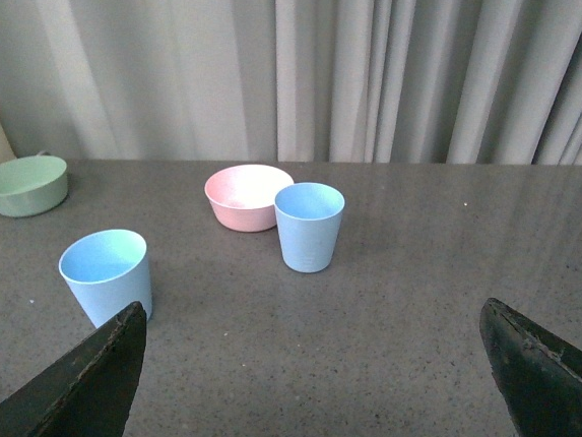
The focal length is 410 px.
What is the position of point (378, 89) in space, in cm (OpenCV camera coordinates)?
(13.6, -20.0, 63.4)

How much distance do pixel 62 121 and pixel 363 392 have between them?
67.1 centimetres

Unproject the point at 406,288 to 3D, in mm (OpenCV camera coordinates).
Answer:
(127, 76, 447)

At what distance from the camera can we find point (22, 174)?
616 millimetres

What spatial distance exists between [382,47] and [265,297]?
1.317 feet

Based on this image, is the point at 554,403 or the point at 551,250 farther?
the point at 551,250

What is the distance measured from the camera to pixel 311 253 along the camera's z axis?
0.444m

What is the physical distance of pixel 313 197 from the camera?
47.7cm

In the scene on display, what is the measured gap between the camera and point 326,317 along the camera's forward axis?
40.9 centimetres

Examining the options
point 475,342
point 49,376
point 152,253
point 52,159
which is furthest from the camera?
point 52,159

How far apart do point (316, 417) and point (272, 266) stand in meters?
0.189

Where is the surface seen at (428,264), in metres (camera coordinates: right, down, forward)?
(0.161, 0.055, 0.480)

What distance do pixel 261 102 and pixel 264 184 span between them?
0.156 metres

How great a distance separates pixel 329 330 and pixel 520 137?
0.514 metres

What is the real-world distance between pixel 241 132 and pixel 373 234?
0.989ft

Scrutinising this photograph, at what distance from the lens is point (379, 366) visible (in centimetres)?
36.2

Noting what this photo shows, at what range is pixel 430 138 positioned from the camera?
71.7 centimetres

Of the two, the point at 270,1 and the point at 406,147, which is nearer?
the point at 270,1

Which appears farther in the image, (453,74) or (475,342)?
(453,74)

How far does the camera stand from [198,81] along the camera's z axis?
64.7 cm

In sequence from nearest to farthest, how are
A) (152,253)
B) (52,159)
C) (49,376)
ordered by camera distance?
(49,376)
(152,253)
(52,159)

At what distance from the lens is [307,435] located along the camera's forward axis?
30.9 centimetres

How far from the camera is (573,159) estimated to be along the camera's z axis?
0.703m
